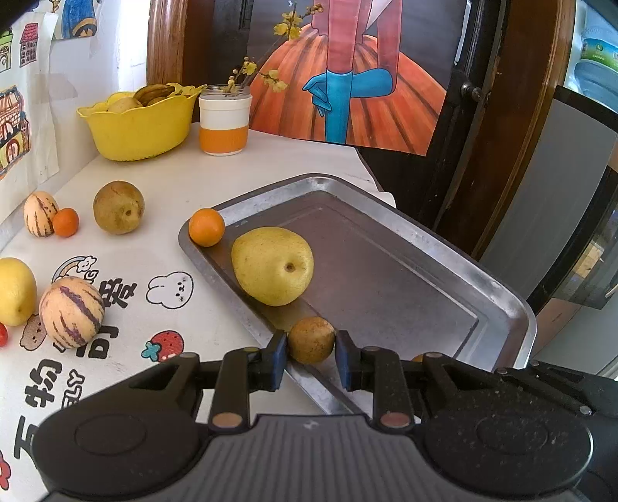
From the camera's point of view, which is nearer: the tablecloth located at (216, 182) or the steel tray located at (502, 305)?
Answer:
The steel tray
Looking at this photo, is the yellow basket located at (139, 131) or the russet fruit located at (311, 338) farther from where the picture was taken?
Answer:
The yellow basket
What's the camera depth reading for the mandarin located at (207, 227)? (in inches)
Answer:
Approximately 9.2 inches
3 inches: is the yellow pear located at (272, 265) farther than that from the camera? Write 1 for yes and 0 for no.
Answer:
1
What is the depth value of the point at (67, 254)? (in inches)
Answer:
Approximately 8.3 inches
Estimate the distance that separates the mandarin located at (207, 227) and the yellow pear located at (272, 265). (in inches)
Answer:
Approximately 3.7 inches
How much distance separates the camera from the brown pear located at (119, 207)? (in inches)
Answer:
Approximately 8.6 inches
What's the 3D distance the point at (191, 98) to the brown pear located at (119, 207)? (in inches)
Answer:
Approximately 9.0 inches
